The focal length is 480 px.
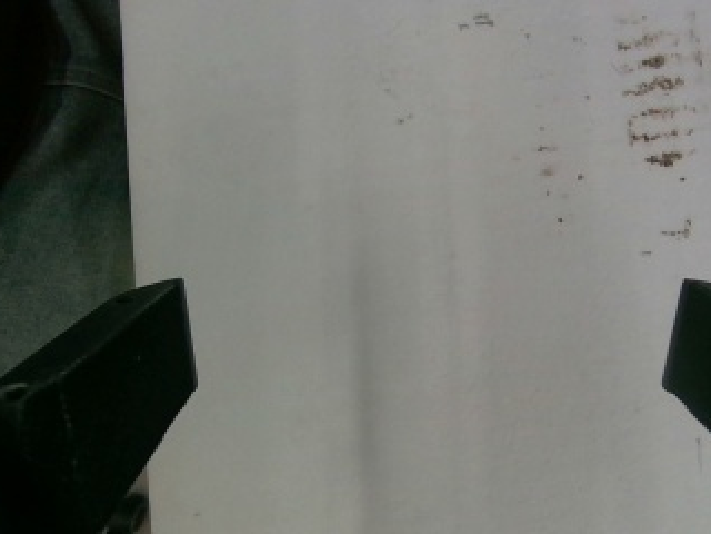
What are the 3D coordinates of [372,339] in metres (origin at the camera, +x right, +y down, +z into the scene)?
(0.007, 0.031, 0.205)

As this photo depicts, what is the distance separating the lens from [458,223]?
0.679 feet

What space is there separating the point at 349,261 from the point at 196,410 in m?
0.089

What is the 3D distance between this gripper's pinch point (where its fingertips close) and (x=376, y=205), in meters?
0.102

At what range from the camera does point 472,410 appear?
20.2 centimetres

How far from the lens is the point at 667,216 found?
20.5cm

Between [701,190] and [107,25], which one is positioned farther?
[107,25]

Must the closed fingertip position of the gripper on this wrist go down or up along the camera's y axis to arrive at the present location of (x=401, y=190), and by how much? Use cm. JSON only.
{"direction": "up", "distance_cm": 4.0}

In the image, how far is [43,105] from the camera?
30.4 centimetres

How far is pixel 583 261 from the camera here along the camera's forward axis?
205mm

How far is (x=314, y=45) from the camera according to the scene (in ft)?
0.702

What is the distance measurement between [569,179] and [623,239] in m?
0.035

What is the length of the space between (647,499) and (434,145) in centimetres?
17.7

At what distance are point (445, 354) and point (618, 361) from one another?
7.5 cm

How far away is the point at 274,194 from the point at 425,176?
2.59 inches

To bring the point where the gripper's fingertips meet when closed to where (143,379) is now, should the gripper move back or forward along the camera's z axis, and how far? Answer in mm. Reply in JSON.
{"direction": "back", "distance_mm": 31}

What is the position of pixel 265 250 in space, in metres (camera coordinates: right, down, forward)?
(-0.038, -0.007, 0.209)

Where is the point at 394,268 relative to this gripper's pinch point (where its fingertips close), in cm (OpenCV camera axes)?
(0.1, -0.6, 9.5)

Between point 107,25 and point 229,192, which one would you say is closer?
point 229,192

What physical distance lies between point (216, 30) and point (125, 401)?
190mm

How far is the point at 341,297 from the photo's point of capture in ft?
0.677

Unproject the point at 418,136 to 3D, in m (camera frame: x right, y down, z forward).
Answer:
(0.028, -0.057, 0.210)

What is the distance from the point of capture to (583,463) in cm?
19.9

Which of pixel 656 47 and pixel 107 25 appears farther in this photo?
pixel 107 25

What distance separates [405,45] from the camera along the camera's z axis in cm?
21.3
